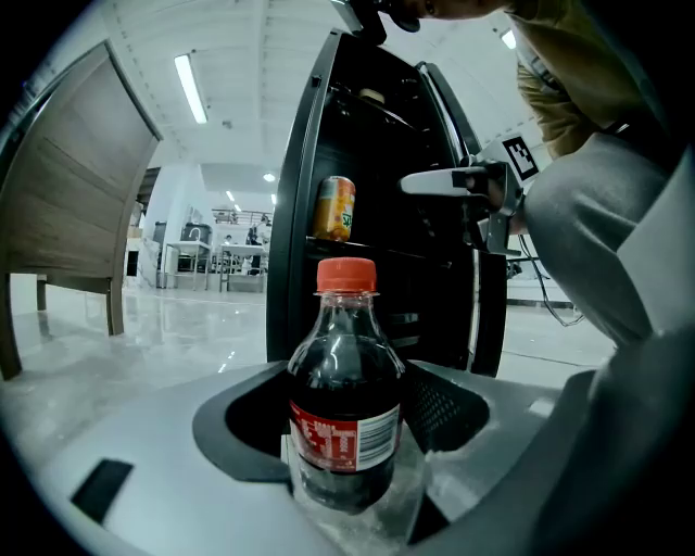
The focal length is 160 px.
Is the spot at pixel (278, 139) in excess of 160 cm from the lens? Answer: yes
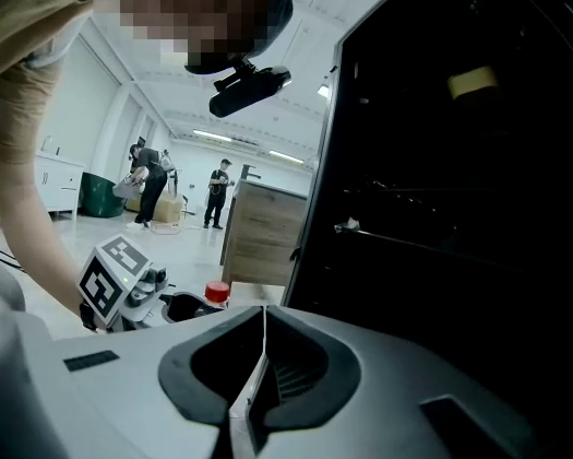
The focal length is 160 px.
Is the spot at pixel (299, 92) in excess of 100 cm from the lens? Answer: yes
